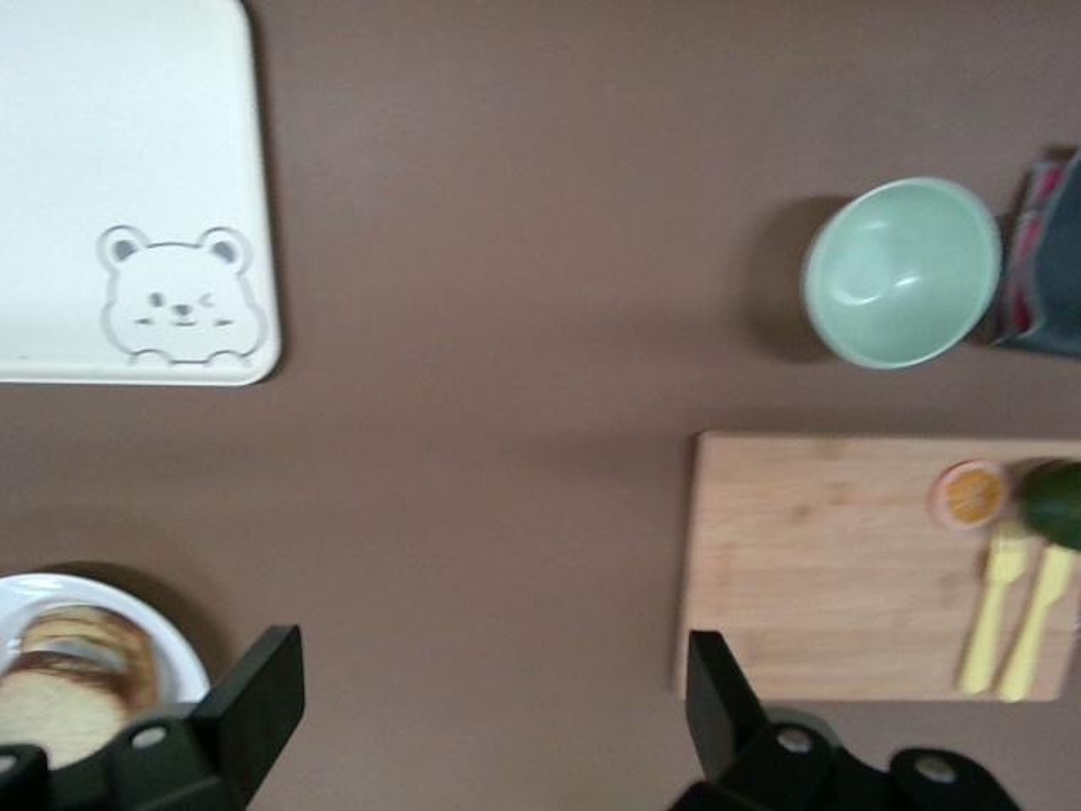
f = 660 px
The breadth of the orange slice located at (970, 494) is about 0.06 m.
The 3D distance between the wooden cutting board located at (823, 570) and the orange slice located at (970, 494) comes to 0.13 m.
